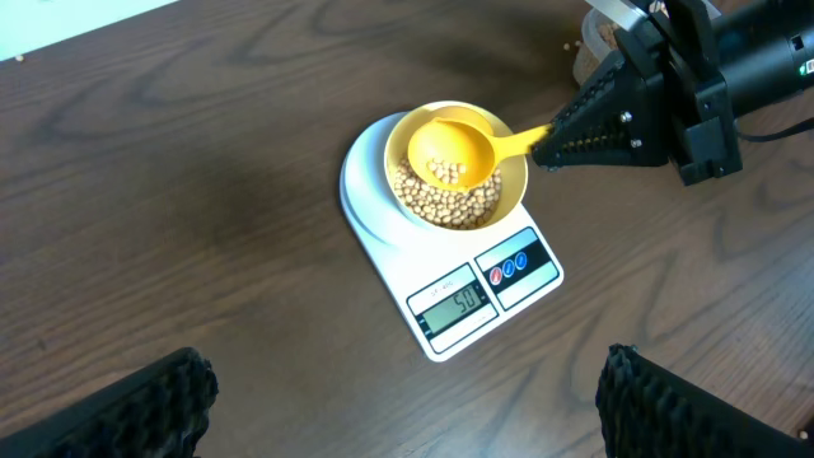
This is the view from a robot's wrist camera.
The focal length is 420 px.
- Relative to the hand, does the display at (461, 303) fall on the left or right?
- Right, I think.
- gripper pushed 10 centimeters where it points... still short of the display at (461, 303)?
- Yes.
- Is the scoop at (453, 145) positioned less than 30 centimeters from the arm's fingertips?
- Yes.
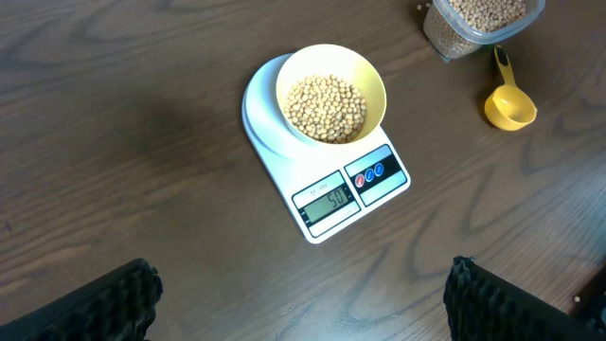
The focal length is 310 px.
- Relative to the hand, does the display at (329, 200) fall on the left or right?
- Right, I think.
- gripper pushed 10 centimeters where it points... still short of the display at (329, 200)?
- Yes.
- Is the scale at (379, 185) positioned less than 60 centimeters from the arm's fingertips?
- Yes.
